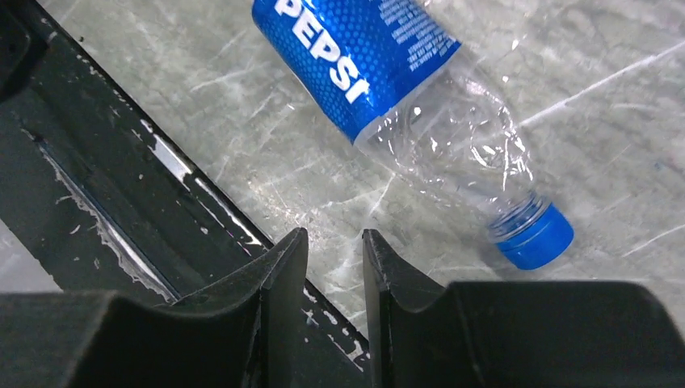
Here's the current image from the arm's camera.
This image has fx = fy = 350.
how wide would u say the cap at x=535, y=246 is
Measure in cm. 1.7
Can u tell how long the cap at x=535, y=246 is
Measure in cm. 2.9
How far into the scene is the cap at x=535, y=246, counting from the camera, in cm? 14.6
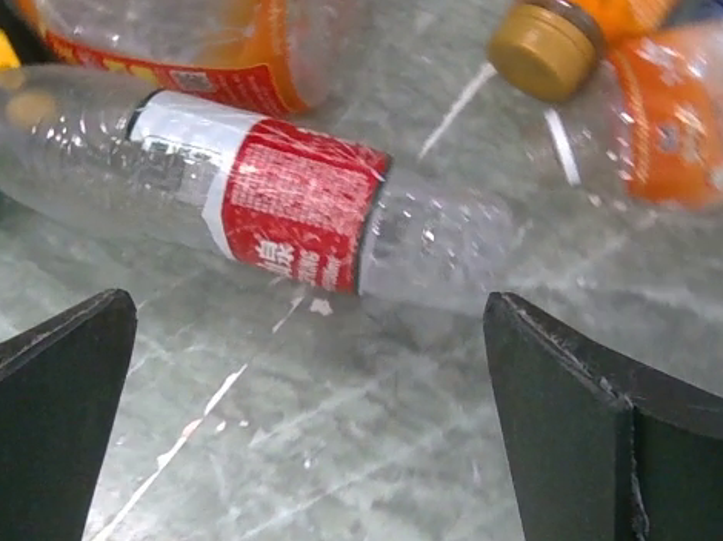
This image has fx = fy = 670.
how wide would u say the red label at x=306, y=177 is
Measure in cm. 4.5
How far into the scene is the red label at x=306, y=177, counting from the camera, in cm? 20.9
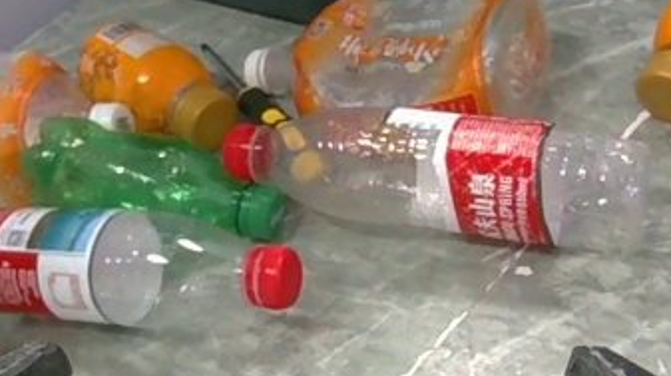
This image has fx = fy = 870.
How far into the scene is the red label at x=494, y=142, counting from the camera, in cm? 41.0
